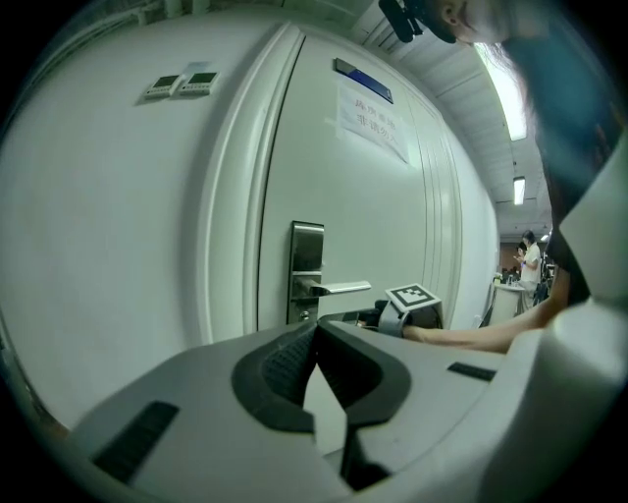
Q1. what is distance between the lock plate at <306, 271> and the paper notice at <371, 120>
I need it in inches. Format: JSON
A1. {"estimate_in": 20.0}

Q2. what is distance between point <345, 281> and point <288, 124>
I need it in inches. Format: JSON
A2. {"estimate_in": 15.4}

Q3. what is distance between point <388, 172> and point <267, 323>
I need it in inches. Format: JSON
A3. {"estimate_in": 20.3}

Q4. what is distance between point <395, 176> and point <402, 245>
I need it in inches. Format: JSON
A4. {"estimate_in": 8.7}

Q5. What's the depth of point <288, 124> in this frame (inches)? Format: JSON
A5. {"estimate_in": 10.8}

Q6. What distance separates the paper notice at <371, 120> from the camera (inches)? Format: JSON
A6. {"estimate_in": 14.5}

